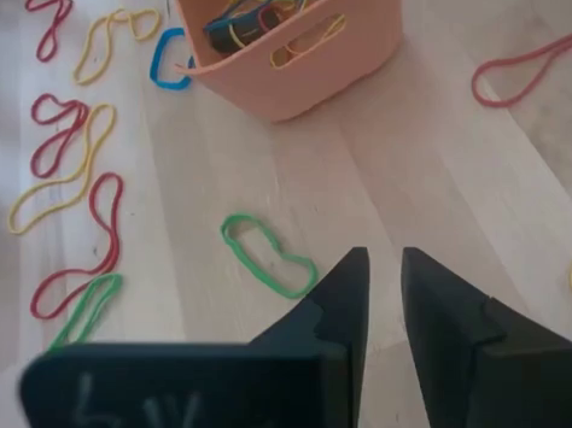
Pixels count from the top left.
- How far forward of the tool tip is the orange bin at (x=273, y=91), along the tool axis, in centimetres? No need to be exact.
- 15 centimetres
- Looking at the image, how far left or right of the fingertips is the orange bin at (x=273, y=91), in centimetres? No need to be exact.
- 5 centimetres left
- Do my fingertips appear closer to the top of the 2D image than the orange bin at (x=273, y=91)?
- no
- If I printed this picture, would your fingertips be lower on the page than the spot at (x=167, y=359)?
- no
